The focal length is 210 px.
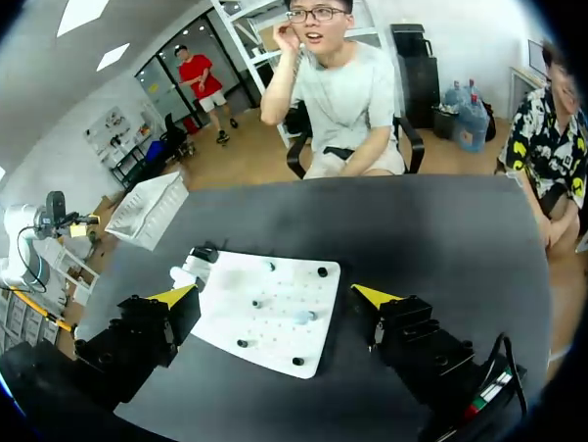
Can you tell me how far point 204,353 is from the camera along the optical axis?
0.811 feet

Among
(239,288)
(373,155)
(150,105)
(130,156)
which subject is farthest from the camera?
(150,105)

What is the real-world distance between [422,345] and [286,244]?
11.42 inches

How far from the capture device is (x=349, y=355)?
0.651 ft

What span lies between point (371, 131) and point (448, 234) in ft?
1.598

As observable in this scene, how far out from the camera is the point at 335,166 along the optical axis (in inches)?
29.54

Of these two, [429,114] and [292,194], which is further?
[429,114]

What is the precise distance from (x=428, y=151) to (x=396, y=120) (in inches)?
33.74

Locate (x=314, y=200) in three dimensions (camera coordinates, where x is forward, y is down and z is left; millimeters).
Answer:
(382, -38, -38)

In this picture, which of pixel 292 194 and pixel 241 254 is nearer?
pixel 241 254

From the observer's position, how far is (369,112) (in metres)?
0.599

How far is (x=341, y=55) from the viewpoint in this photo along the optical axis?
1.571 feet

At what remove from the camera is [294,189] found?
1.378 feet

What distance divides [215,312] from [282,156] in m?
1.899

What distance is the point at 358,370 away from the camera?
182 mm

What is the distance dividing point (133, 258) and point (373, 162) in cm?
80.0

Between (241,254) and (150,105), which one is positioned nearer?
(241,254)

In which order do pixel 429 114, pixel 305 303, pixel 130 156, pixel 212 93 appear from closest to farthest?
pixel 305 303, pixel 429 114, pixel 212 93, pixel 130 156

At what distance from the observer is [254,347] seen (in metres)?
0.233

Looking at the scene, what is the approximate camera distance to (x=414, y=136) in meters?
0.684

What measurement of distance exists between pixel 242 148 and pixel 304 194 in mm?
2346

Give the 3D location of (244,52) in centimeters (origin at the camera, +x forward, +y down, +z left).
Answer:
(127.7, -141.7, 39.4)

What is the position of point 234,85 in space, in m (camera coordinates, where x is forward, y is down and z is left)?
(3.256, -2.606, 1.112)
